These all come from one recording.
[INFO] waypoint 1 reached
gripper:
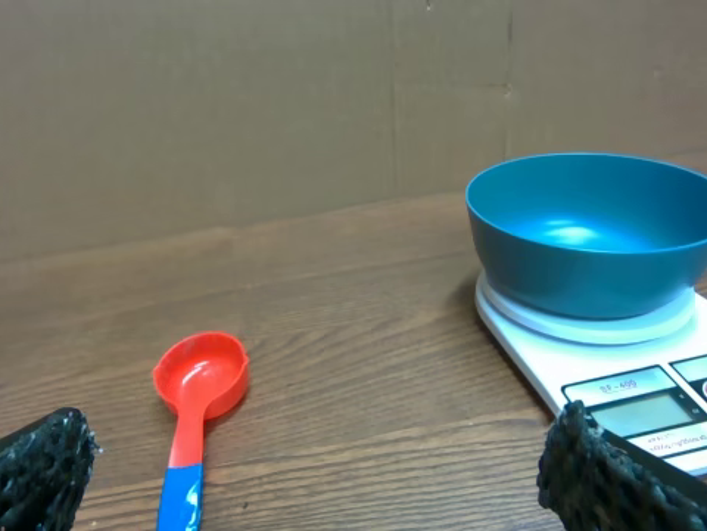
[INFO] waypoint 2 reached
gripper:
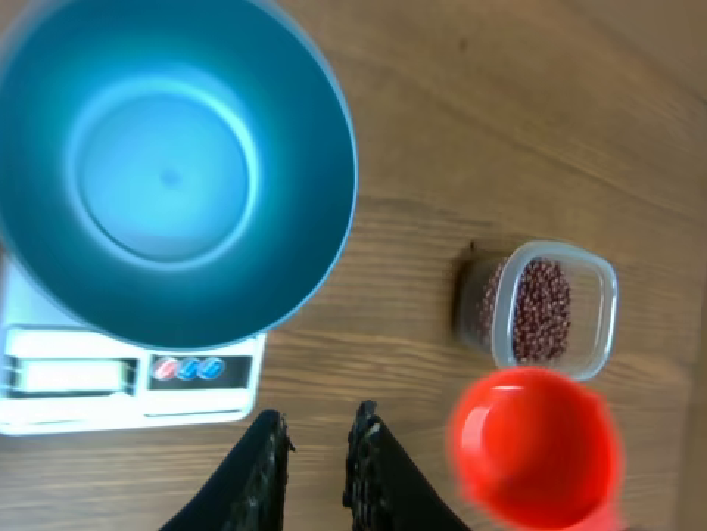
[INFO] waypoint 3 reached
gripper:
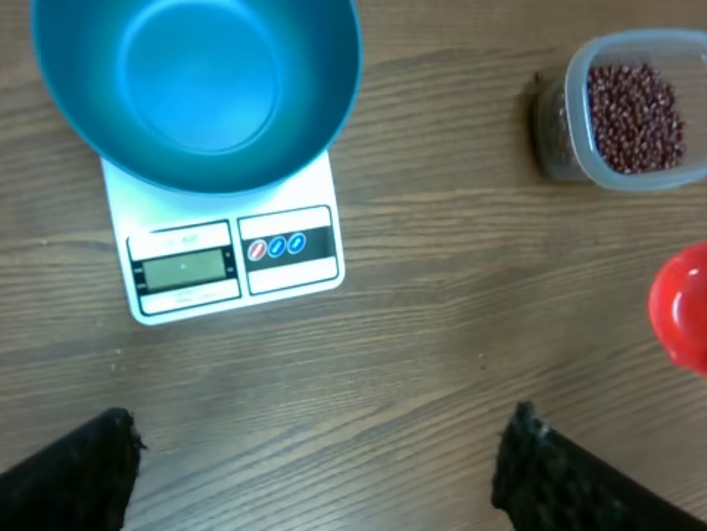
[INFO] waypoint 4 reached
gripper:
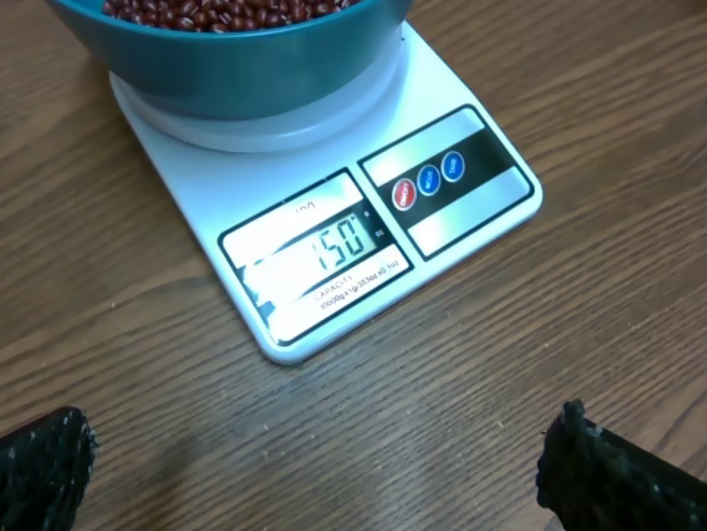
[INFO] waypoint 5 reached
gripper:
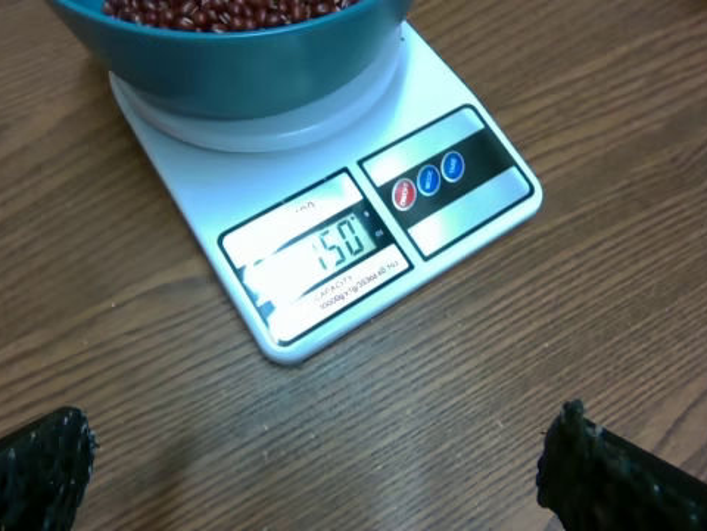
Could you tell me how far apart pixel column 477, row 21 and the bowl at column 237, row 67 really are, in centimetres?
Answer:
19.6 centimeters
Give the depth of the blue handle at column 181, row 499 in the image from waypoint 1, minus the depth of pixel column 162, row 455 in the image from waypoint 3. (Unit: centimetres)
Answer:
-7.4 centimeters
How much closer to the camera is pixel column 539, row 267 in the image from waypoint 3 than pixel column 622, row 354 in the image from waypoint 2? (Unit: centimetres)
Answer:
19.7 centimeters
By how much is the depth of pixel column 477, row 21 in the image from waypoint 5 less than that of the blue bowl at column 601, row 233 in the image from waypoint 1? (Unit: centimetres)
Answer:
11.5 centimeters
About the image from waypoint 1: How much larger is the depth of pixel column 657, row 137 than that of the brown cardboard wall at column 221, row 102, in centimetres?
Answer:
12.4 centimeters
